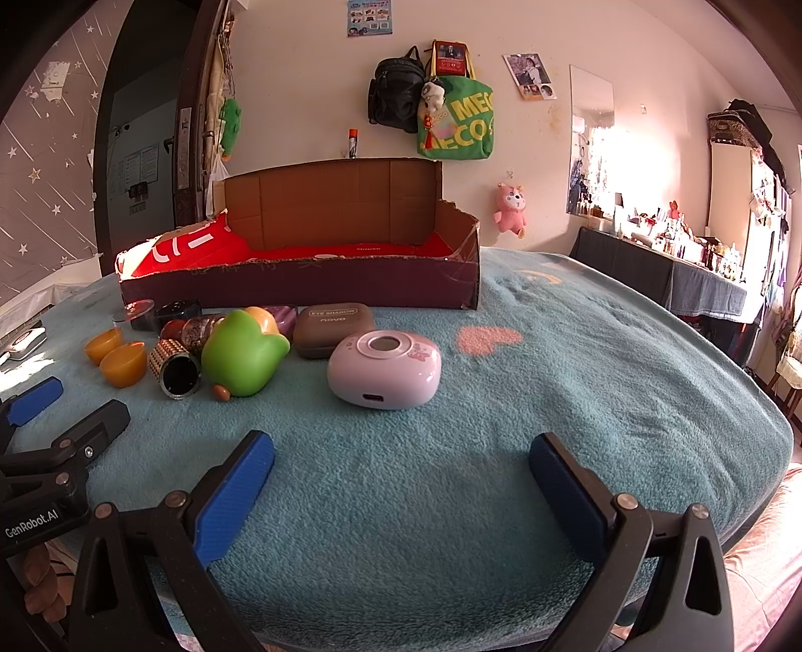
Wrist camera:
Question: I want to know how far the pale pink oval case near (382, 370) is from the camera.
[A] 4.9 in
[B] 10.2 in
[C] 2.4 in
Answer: A

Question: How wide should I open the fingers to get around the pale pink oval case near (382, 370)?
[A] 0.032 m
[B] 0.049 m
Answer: B

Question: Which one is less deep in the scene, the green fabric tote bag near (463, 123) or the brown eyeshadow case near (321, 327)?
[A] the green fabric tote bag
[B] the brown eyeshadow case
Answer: B

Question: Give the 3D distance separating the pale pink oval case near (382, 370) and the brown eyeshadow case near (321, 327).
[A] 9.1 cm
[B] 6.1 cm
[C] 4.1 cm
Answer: B

